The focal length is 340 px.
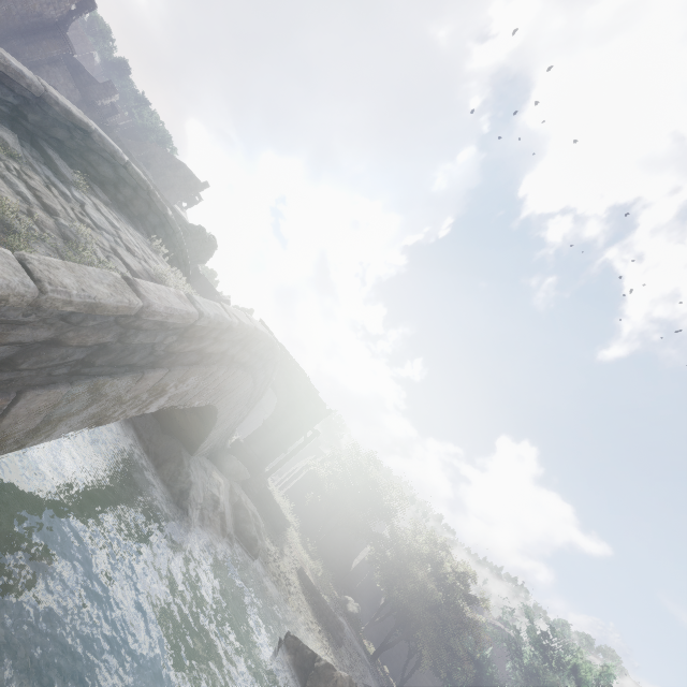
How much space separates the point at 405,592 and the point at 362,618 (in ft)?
50.8

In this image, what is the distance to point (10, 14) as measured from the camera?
2542 cm

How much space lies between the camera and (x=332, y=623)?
17.2 meters

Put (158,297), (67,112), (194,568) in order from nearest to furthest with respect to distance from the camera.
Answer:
(158,297) < (67,112) < (194,568)

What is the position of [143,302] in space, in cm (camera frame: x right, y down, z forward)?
(-153, -32, 262)

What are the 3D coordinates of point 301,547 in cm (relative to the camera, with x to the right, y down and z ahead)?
(-269, 1296, 2177)

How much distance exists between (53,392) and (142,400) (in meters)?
1.37

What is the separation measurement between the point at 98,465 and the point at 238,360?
5869mm

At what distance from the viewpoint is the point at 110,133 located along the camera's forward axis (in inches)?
1415

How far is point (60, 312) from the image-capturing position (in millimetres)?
2125

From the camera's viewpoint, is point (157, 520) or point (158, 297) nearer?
point (158, 297)

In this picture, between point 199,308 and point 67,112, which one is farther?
point 67,112

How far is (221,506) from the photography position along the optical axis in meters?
11.4

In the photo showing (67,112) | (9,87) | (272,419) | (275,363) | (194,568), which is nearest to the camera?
(9,87)

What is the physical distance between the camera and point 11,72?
3.91 m

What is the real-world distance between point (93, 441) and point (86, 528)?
2078 mm

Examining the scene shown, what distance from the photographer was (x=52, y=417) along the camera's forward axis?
294 cm

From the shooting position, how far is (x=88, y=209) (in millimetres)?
4555

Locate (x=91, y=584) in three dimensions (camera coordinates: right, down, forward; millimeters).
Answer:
(-4775, 4571, 6516)

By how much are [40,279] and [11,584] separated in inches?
210

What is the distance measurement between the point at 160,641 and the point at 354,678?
535 inches

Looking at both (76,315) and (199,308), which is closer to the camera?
(76,315)

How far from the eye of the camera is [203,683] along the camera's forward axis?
299 inches
